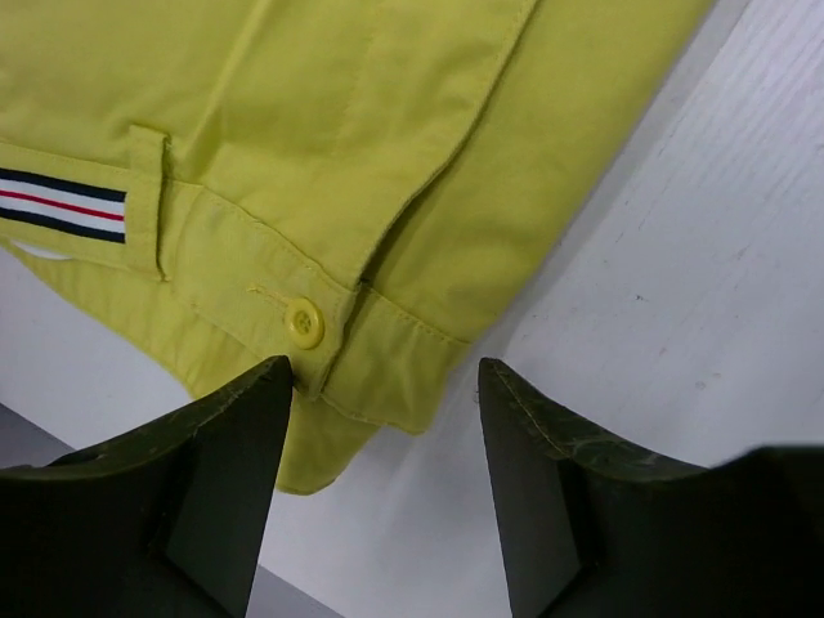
For the striped label at (x=63, y=207) to get to the waistband button at (x=305, y=323), it must be dragged across the image to the right.
The vertical direction in the picture that takes the striped label at (x=63, y=207) to the waistband button at (x=305, y=323) is down.
